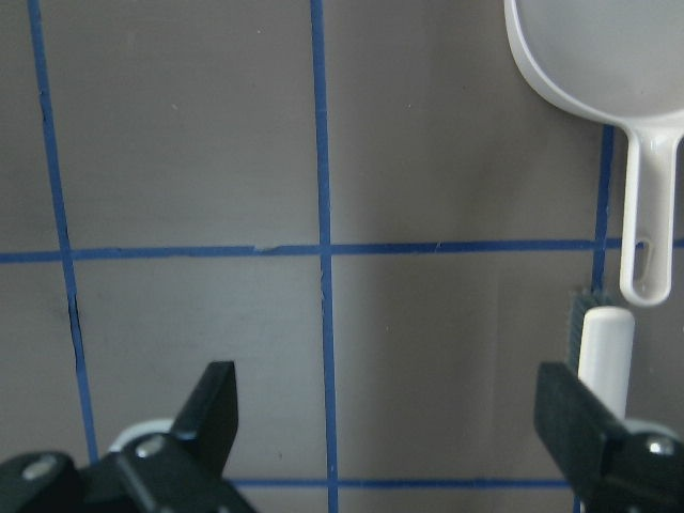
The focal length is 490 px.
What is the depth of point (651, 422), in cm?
44.4
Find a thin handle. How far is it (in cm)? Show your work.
Position in the image: (652, 155)
Endpoints: (644, 306), (654, 129)
Size in pixels = sqrt((654 - 644)^2 + (306 - 129)^2) = 177 px
True size: about 14.2 cm
Depth = focal length * true size / size in pixels = 490 * 14.2 / 177 = 39.3 cm
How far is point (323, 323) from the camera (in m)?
0.45
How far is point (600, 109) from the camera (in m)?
0.41
